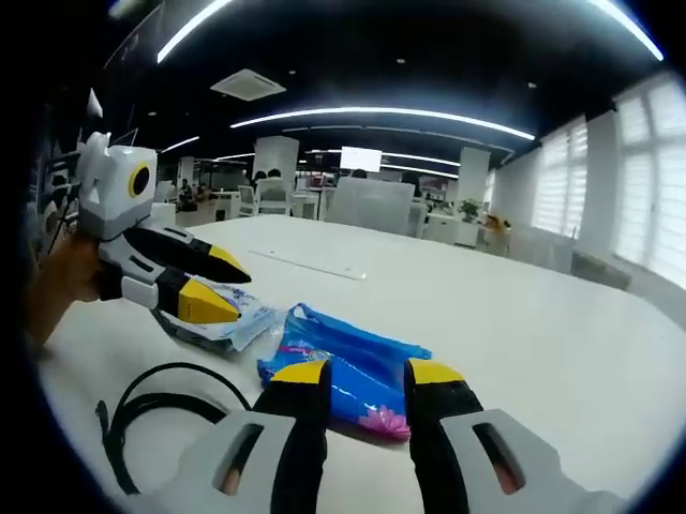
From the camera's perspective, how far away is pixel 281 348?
0.595ft

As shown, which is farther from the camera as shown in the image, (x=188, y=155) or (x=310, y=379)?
(x=188, y=155)

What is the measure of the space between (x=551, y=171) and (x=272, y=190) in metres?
4.230

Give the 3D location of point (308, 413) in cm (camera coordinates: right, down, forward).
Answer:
(-1.9, 5.1, 6.2)

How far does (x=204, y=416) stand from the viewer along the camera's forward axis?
0.112 meters

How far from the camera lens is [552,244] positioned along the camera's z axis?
0.990 m

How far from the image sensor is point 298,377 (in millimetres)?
84

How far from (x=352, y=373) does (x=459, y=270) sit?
508 mm

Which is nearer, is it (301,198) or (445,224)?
(445,224)

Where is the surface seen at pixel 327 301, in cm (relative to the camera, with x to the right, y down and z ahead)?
(-5.6, 6.2, 34.0)

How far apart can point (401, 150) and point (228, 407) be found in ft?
18.352

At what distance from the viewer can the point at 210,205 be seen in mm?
4156

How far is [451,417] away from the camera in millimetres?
59

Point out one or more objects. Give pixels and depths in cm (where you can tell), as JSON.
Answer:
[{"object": "blue bag", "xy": [354, 345], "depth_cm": 18.0}, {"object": "white packet", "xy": [245, 326], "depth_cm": 20.6}, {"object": "cable", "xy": [150, 412]}]

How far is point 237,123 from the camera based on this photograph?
12.392 ft

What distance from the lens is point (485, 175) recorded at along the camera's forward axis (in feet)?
15.462

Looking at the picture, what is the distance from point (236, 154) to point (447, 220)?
4.797m

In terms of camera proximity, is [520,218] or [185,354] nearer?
[185,354]
